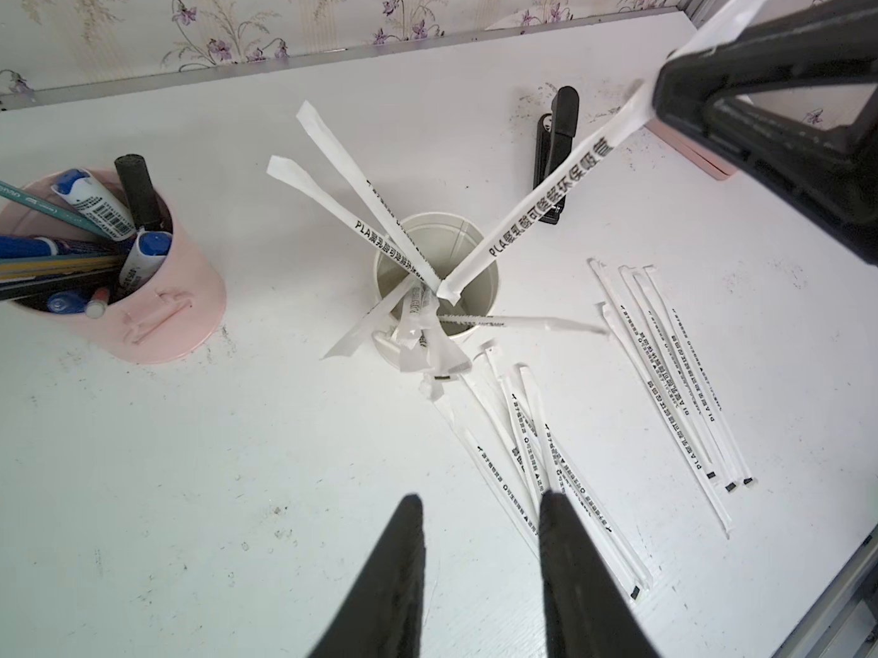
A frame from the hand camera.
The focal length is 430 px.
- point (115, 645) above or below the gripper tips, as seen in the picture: below
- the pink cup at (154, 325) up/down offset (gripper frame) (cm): down 7
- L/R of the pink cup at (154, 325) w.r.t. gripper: left
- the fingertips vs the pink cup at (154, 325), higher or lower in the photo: lower
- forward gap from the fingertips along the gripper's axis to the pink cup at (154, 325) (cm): 17
